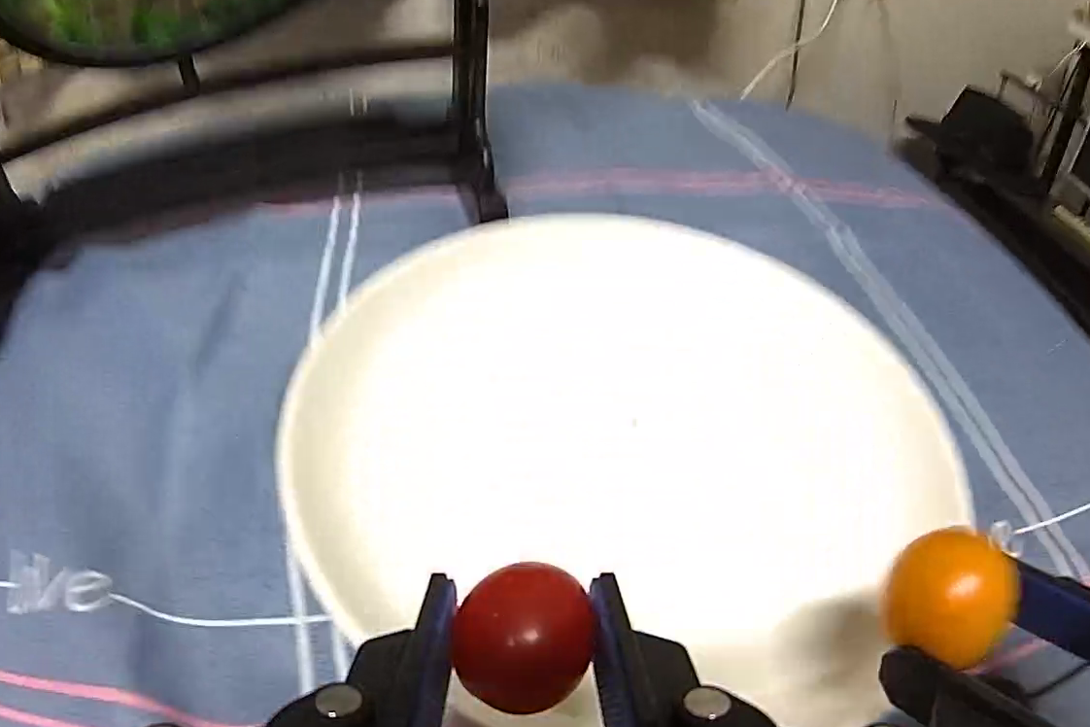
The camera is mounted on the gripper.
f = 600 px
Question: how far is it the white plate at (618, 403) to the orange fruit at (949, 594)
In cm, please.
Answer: It comes to 15.3 cm.

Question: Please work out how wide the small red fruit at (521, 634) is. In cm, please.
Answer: Somewhere near 2.8 cm.

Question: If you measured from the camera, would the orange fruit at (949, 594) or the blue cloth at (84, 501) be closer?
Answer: The orange fruit is the nearer one.

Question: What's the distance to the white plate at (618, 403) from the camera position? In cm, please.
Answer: Roughly 23.9 cm from the viewpoint.

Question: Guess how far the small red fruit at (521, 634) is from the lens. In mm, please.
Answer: Depth: 105 mm.

